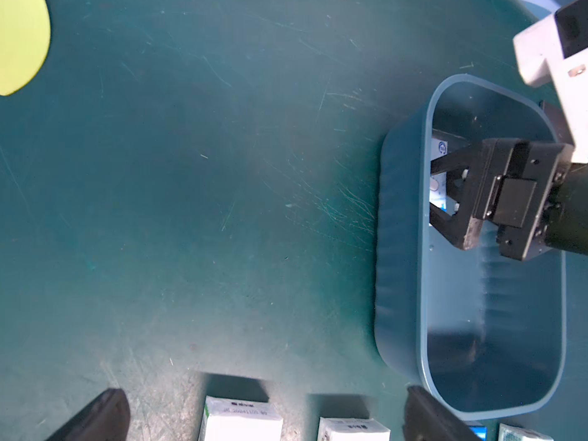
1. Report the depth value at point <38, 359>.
Around 15.5cm.
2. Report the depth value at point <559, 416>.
Around 36.2cm.
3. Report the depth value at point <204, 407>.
Around 18.5cm.
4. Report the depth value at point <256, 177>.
Around 22.2cm.
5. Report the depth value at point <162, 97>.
Around 19.7cm.
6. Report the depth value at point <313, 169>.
Around 24.4cm.
